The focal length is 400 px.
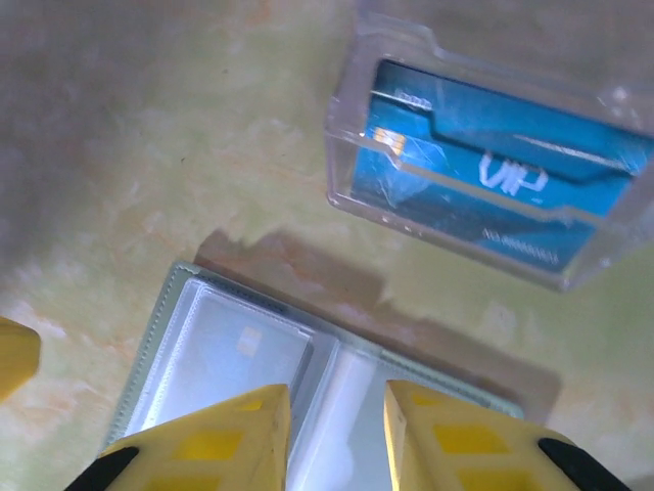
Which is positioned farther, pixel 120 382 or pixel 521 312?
pixel 120 382

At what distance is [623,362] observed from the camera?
0.487 ft

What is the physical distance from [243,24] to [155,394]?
17.8 cm

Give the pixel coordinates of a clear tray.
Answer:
(352, 124)

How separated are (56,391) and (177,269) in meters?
0.091

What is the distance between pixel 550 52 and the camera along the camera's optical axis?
6.43 inches

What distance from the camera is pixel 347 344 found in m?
0.162

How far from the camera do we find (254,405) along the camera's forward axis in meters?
0.079

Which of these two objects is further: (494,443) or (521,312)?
(521,312)

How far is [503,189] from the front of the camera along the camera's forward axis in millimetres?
137

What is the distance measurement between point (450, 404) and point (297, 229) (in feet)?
0.376

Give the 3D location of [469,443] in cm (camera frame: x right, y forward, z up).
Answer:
(2.5, 7.0, -3.5)

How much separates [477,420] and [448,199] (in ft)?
0.302

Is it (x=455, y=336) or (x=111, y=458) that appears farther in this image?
(x=455, y=336)

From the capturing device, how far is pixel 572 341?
152mm

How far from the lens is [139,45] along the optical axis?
0.204 meters

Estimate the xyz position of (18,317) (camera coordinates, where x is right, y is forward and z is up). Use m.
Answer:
(-0.161, 0.204, -0.037)

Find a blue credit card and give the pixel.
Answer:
(491, 174)

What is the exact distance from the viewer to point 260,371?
0.533 ft
